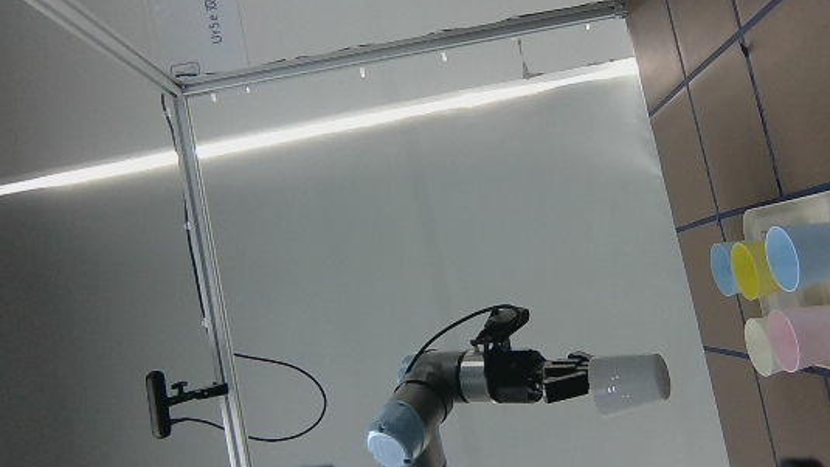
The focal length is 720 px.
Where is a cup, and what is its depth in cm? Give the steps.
Position in the image: (809, 253)
Opposite edges: (811, 224), (816, 282)
Apparent span = √((816 − 811)² + (282 − 224)²) = 58 px
Real span ≈ 6.7 cm
Depth = focal length × real span / apparent span = 720 × 6.7 / 58 = 83.2 cm
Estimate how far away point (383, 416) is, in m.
0.915
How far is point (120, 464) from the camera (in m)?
2.319
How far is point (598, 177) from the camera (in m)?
2.517
